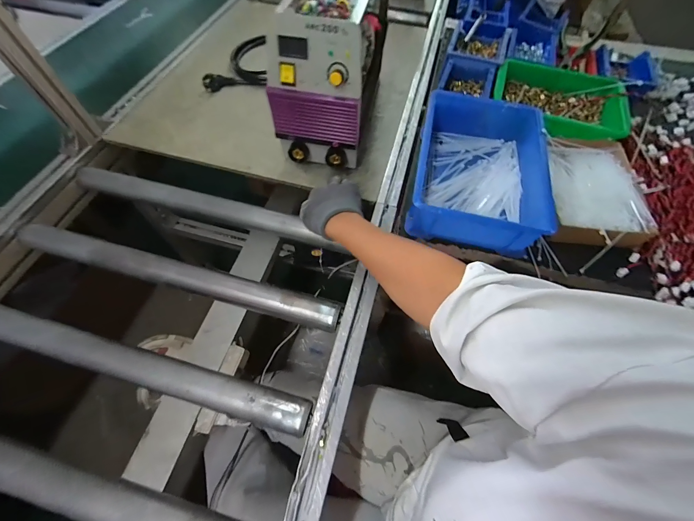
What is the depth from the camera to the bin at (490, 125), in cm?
53.8
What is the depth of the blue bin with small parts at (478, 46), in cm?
71.0
